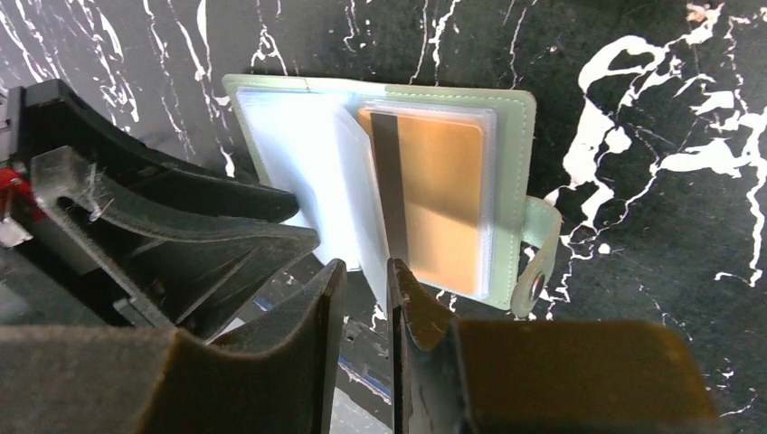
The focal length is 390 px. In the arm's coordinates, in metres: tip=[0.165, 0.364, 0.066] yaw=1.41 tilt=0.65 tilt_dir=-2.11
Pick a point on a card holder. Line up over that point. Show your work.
Card holder: pixel (511, 108)
Going straight down, the gripper lands at: (423, 209)
Error right in the picture: about 0.030 m
Error up in the picture: about 0.053 m
Picture right, in the arm's axes = (cos(yaw), sin(yaw)) = (cos(1.41), sin(1.41)) = (0.160, 0.987)
Picture up, in the arm's axes = (-sin(yaw), cos(yaw)) = (-0.987, 0.160)
Move = error right * picture right + error up * picture up = 0.030 * (0.160, 0.987) + 0.053 * (-0.987, 0.160) = (-0.048, 0.038) m
New position = tip + move = (0.165, 0.364) + (-0.048, 0.038) = (0.117, 0.402) m
Distance to move = sqrt((-0.048)^2 + 0.038^2) = 0.061 m
Lined up before the move (within 0.02 m)? 0.061 >= 0.02, so no
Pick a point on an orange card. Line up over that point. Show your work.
Orange card: pixel (443, 200)
Going straight down, the gripper lands at: (423, 209)
Error right in the picture: about 0.010 m
Error up in the picture: about 0.009 m
Picture right, in the arm's axes = (cos(yaw), sin(yaw)) = (cos(1.41), sin(1.41)) = (0.160, 0.987)
Picture up, in the arm's axes = (-sin(yaw), cos(yaw)) = (-0.987, 0.160)
Move = error right * picture right + error up * picture up = 0.010 * (0.160, 0.987) + 0.009 * (-0.987, 0.160) = (-0.007, 0.011) m
New position = tip + move = (0.165, 0.364) + (-0.007, 0.011) = (0.158, 0.375) m
Distance to move = sqrt((-0.007)^2 + 0.011^2) = 0.013 m
Lined up before the move (within 0.02 m)? 0.013 < 0.02, so yes
